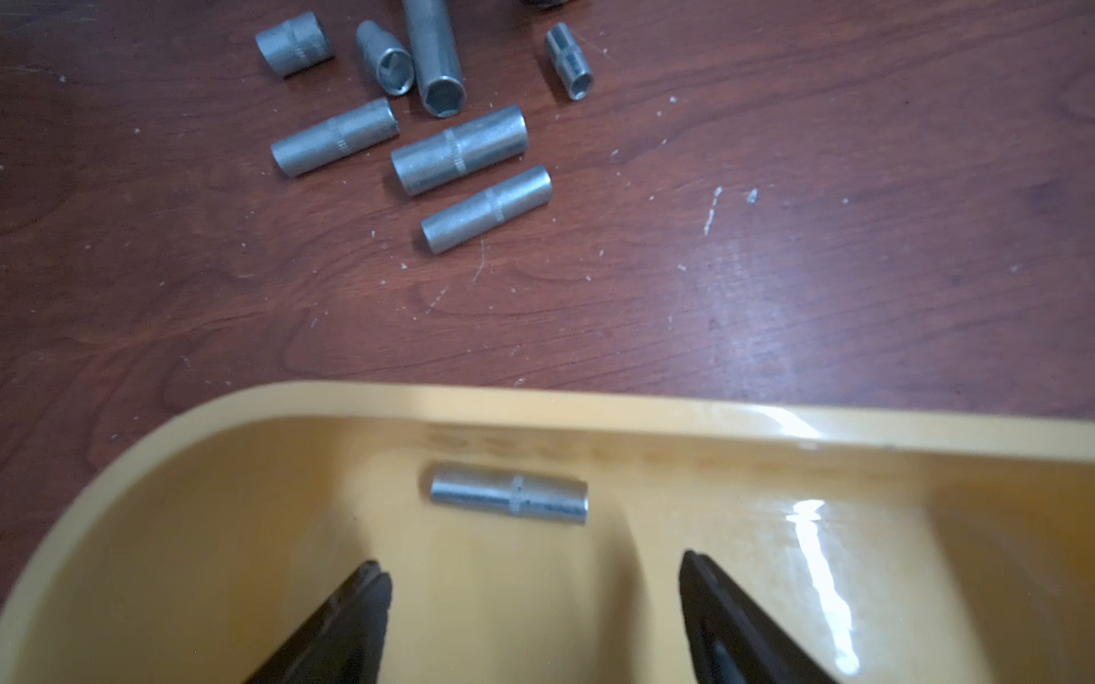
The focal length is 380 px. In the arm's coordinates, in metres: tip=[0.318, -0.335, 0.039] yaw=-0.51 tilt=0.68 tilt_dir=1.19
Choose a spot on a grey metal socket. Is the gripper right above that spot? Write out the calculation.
Grey metal socket: at (294, 46)
Spot straight below the gripper: (549, 539)
Error right in the picture ≈ -0.098 m
Error up in the picture ≈ 0.170 m
Picture right, in the arm's axes = (cos(yaw), sin(yaw)) = (cos(-0.51), sin(-0.51)) = (0.873, -0.488)
Picture up, in the arm's axes = (-sin(yaw), cos(yaw)) = (0.488, 0.873)
Move = error right × picture right + error up × picture up = -0.098 × (0.873, -0.488) + 0.170 × (0.488, 0.873) = (-0.003, 0.196) m
Goal = tip + move = (0.318, -0.335) + (-0.003, 0.196) = (0.315, -0.139) m
Distance to move = √((-0.003)² + 0.196²) = 0.196 m
Lined up (within 0.02 m)? 0.196 ≥ 0.02, so no
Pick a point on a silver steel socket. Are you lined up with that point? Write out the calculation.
Silver steel socket: at (462, 222)
Spot straight below the gripper: (549, 539)
Error right in the picture ≈ -0.030 m
Error up in the picture ≈ 0.098 m
Picture right, in the arm's axes = (cos(yaw), sin(yaw)) = (cos(-0.51), sin(-0.51)) = (0.873, -0.488)
Picture up, in the arm's axes = (-sin(yaw), cos(yaw)) = (0.488, 0.873)
Move = error right × picture right + error up × picture up = -0.030 × (0.873, -0.488) + 0.098 × (0.488, 0.873) = (0.022, 0.100) m
Goal = tip + move = (0.318, -0.335) + (0.022, 0.100) = (0.340, -0.235) m
Distance to move = √(0.022² + 0.100²) = 0.102 m
Lined up (within 0.02 m)? 0.102 ≥ 0.02, so no
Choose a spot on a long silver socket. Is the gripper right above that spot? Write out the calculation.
Long silver socket: at (351, 131)
Spot straight below the gripper: (549, 539)
Error right in the picture ≈ -0.073 m
Error up in the picture ≈ 0.135 m
Picture right, in the arm's axes = (cos(yaw), sin(yaw)) = (cos(-0.51), sin(-0.51)) = (0.873, -0.488)
Picture up, in the arm's axes = (-sin(yaw), cos(yaw)) = (0.488, 0.873)
Move = error right × picture right + error up × picture up = -0.073 × (0.873, -0.488) + 0.135 × (0.488, 0.873) = (0.002, 0.153) m
Goal = tip + move = (0.318, -0.335) + (0.002, 0.153) = (0.320, -0.182) m
Distance to move = √(0.002² + 0.153²) = 0.153 m
Lined up (within 0.02 m)? 0.153 ≥ 0.02, so no
